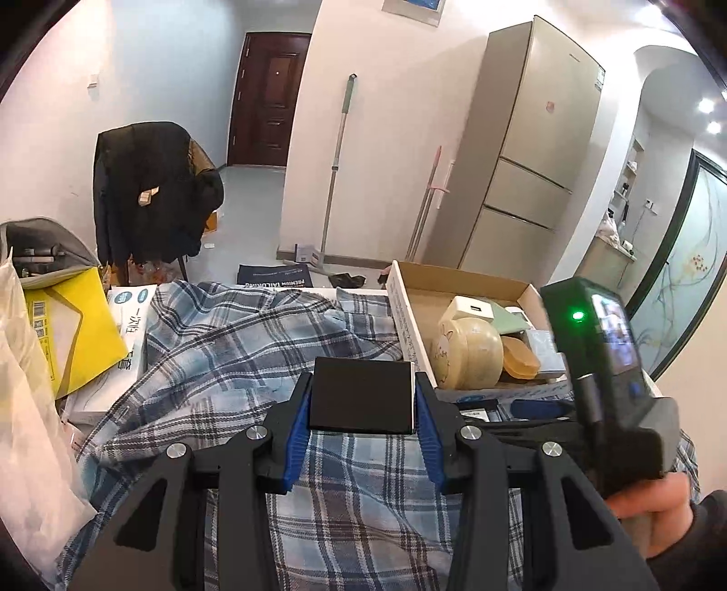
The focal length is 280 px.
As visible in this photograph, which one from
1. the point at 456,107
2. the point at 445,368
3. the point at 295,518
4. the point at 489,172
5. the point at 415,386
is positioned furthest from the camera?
the point at 456,107

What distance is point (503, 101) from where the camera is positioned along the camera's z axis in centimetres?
91.1

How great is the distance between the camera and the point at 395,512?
159 millimetres

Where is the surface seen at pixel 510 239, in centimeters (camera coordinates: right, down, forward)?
(75.5, -34.4, 126.1)

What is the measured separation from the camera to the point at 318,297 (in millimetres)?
311

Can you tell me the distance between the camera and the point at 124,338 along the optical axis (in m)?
0.189

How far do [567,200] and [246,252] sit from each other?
6.452 feet

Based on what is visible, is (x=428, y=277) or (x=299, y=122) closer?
(x=428, y=277)

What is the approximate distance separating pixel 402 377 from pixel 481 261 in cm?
138.9

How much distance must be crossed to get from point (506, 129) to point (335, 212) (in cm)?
105.6

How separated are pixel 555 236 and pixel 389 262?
115.6 cm

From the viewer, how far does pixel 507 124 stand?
911 millimetres

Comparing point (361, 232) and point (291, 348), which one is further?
point (361, 232)

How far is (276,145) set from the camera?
3.351m

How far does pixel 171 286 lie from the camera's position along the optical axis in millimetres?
233

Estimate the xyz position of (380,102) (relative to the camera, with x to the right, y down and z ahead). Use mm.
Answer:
(93, -1084, 1195)

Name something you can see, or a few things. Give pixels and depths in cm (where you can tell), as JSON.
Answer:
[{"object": "yellow envelope", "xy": [68, 328]}, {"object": "black coat", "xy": [150, 191], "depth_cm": 84.1}, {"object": "white carton", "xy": [132, 318], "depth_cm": 21.0}, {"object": "mop", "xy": [332, 184], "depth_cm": 141.8}, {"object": "plaid cloth", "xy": [236, 345], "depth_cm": 22.1}, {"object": "fridge", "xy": [536, 150], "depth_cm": 95.3}]

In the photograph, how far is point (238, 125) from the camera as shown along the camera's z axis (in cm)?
307.3
